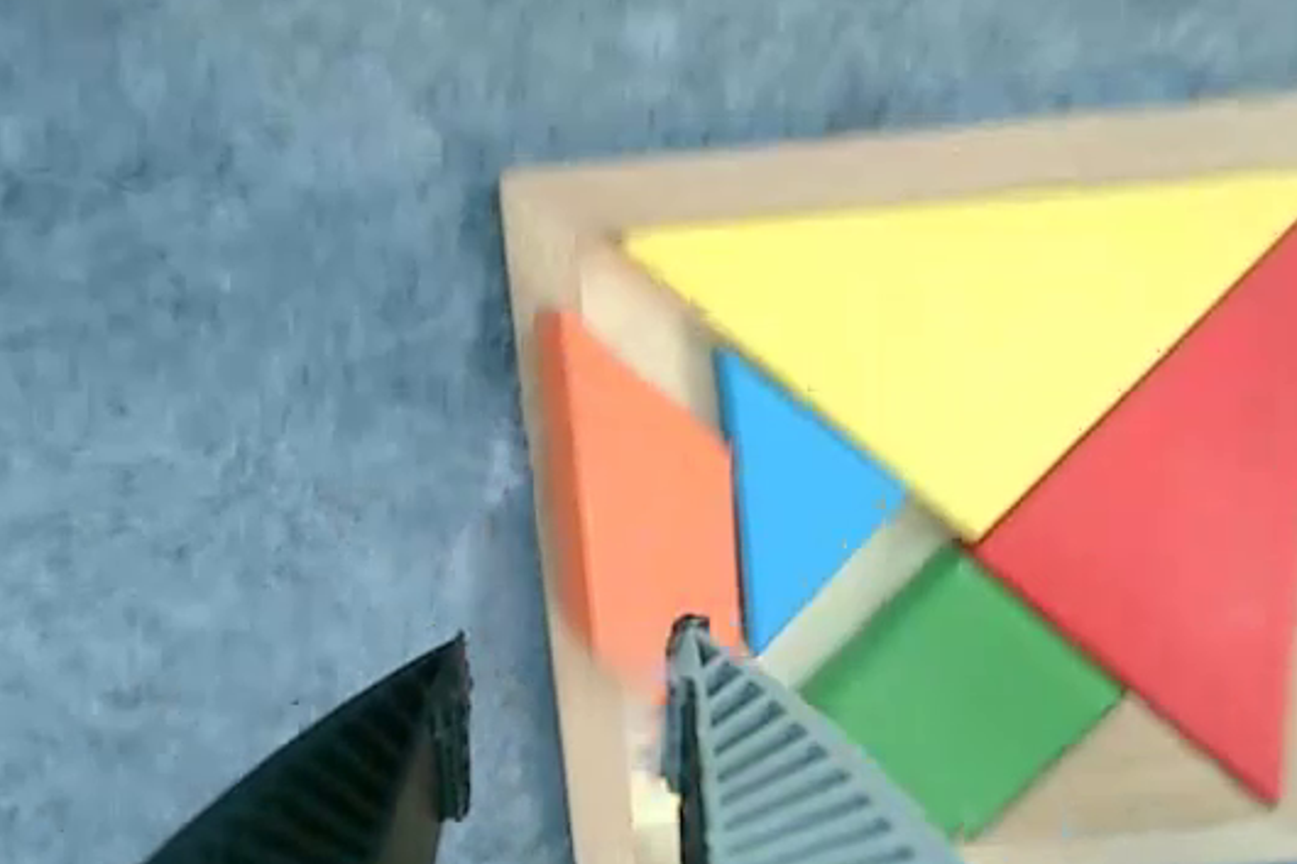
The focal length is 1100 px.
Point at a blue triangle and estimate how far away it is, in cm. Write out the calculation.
Location: (813, 495)
Edges: (737, 501), (898, 483)
Span in pixels = sqrt((898 - 737)^2 + (501 - 483)^2) = 162 px
Actual span: about 2.3 cm
Depth = focal length * actual span / span in pixels = 1100 * 2.3 / 162 = 15.6 cm
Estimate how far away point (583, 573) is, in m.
0.164
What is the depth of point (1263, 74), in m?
0.160
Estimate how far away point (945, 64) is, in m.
0.159
